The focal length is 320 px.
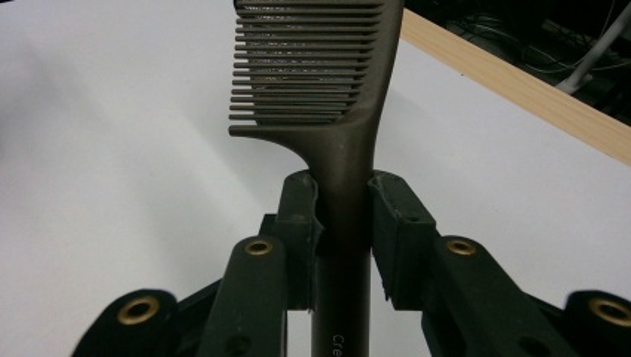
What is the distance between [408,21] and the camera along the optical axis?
427mm

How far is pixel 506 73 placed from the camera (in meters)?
0.368

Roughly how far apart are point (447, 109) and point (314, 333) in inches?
10.04

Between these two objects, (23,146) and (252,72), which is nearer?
(252,72)

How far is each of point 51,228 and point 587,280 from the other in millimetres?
348

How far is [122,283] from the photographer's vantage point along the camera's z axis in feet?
0.630

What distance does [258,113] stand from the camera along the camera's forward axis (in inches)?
3.90

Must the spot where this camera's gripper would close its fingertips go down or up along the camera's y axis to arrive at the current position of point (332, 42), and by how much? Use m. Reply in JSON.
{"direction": "up", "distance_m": 0.047}

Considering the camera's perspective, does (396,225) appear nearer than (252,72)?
Yes

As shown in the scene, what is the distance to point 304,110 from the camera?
97mm

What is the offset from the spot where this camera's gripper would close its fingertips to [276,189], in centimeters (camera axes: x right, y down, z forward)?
(-3.7, 0.2, 12.4)

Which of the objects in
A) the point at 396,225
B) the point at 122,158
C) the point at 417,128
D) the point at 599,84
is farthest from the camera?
the point at 599,84

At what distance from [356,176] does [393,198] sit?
0.049ft

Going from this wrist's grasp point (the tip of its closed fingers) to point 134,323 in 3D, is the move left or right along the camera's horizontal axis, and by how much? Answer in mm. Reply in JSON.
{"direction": "left", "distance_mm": 39}

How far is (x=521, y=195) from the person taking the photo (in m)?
0.241

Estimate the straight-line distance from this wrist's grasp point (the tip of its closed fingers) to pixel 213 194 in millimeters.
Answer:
145

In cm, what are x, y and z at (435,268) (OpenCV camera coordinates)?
(2.6, 1.9, 6.8)

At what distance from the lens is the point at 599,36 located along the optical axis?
1403 millimetres

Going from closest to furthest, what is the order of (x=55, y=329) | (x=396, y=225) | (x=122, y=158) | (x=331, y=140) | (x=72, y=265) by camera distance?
(x=396, y=225) → (x=331, y=140) → (x=55, y=329) → (x=72, y=265) → (x=122, y=158)

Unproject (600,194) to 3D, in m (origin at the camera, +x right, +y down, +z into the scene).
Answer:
(0.217, 0.012, 0.243)

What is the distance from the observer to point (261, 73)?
0.316 feet

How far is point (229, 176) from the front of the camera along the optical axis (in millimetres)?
243

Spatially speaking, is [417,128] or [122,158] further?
[417,128]

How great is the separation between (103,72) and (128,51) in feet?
0.124

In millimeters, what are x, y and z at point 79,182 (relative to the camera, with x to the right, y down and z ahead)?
(-172, 3, 235)

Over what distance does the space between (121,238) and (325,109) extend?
0.594 feet

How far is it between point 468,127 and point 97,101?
1.081 feet
